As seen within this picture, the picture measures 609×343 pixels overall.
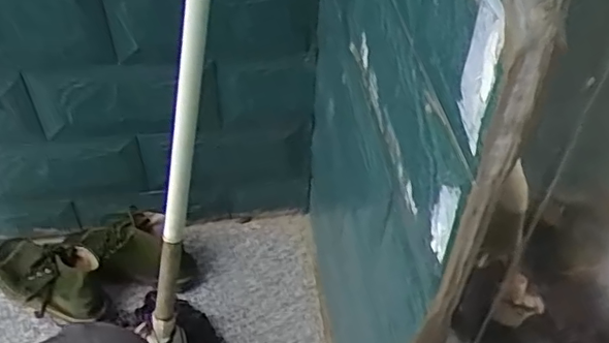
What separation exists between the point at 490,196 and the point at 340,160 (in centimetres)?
71.0

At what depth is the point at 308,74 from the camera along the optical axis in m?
0.93

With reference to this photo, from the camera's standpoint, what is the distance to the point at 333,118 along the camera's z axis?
983 mm

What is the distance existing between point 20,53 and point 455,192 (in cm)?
70.3

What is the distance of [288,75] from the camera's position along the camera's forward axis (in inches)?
36.39

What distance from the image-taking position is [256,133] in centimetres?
101.8

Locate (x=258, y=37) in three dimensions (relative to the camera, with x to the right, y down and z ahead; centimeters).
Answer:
(-6.6, -19.2, 85.3)

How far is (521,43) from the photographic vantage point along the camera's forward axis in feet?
0.88

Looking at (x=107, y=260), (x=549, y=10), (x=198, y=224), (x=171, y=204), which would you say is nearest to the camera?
(x=549, y=10)

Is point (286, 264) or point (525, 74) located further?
point (286, 264)

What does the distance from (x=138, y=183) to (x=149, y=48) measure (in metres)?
0.29

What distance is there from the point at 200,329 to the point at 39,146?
395 millimetres

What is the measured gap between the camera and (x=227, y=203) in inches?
44.26

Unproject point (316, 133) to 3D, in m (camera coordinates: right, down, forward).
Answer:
(0.021, -0.066, 1.033)

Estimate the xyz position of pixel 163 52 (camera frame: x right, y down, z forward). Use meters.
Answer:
(-0.202, -0.171, 0.846)

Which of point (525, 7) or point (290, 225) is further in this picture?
point (290, 225)

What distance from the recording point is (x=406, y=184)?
465mm

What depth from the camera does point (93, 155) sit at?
99.2 cm

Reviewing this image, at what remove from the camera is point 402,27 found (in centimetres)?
44.2

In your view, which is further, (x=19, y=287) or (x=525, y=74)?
(x=19, y=287)

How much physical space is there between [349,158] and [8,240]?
65.2 centimetres

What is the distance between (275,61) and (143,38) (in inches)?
7.60

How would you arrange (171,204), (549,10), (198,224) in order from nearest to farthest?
(549,10) < (171,204) < (198,224)
